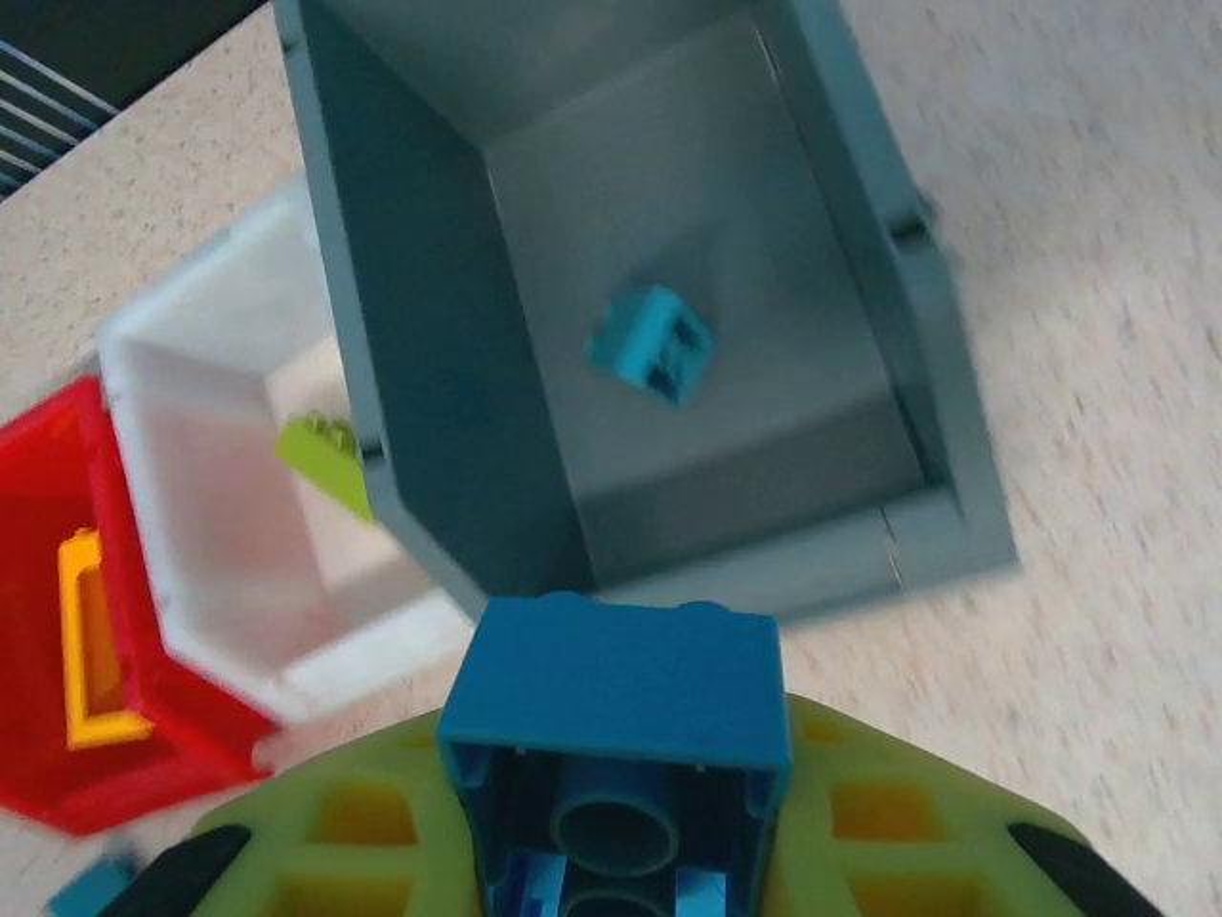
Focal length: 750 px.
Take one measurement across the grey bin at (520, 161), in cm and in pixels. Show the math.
True size ~ 15.3 cm
Edges: (340, 346), (931, 233)
Size in pixels = sqrt((931 - 340)**2 + (346 - 233)**2) = 602 px
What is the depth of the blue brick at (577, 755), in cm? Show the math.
True size ~ 3.2 cm
Edges: (442, 755), (791, 755)
Size in pixels = 791 - 442 = 349 px
Distance from the camera = focal length * true size / size in pixels = 750 * 3.2 / 349 = 6.9 cm
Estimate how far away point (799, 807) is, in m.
0.068
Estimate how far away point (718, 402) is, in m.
0.286
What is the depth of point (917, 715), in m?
0.249
